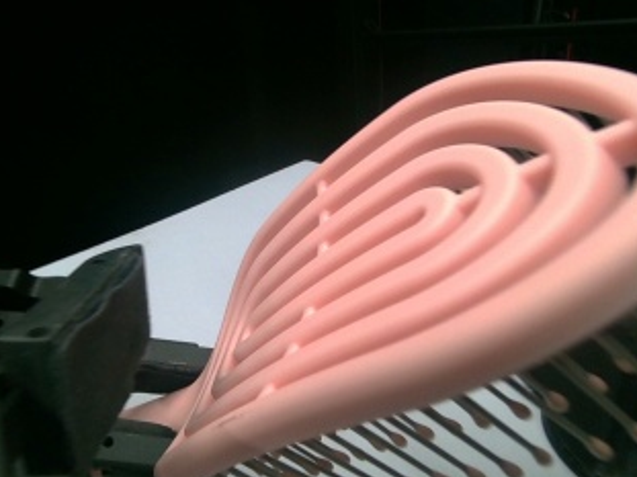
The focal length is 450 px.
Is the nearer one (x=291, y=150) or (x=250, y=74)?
(x=250, y=74)

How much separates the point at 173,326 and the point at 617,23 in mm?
1025

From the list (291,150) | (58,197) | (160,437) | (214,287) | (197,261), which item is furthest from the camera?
(291,150)

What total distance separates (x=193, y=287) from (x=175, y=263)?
4.9 cm

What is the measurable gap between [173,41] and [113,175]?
35.9cm

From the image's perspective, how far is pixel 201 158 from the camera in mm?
1219

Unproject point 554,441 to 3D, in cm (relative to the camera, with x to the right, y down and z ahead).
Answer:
(11.2, 9.7, 22.1)

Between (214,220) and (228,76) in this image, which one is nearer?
(214,220)

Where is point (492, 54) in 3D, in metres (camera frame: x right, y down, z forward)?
(0.512, -0.546, 1.364)

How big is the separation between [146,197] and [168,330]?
0.913 metres

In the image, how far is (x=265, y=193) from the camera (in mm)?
526

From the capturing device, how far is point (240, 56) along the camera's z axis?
1.201m

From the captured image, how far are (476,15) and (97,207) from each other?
1179 mm

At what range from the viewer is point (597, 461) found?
0.200m

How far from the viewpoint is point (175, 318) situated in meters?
0.329

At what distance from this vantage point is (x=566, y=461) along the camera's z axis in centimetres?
21.2

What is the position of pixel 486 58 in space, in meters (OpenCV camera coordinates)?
(0.494, -0.535, 1.365)

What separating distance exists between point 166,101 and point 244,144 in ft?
0.892

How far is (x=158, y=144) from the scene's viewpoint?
112.0 centimetres

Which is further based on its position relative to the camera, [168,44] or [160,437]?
[168,44]

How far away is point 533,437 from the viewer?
227mm

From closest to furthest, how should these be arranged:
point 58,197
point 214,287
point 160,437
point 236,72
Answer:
point 160,437 → point 214,287 → point 58,197 → point 236,72

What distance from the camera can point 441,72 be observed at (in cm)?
134.7
